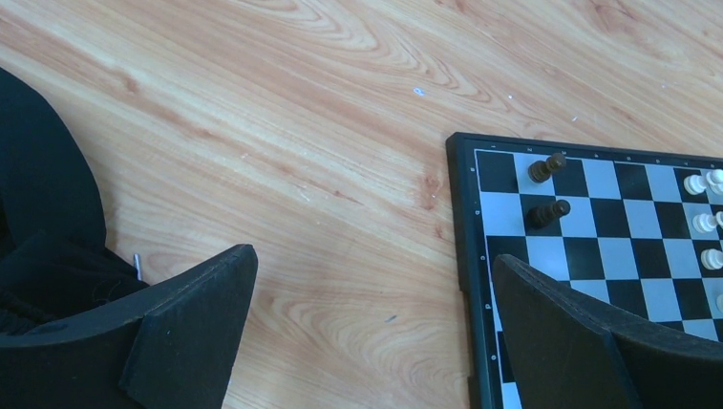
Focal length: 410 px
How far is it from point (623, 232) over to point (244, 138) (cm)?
around 28.8 cm
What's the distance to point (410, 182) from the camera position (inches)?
around 11.6 in
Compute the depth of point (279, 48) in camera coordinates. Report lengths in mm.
around 300 mm
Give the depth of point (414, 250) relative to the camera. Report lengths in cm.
around 28.1 cm
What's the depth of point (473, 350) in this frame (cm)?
around 26.0 cm
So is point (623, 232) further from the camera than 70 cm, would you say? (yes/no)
no
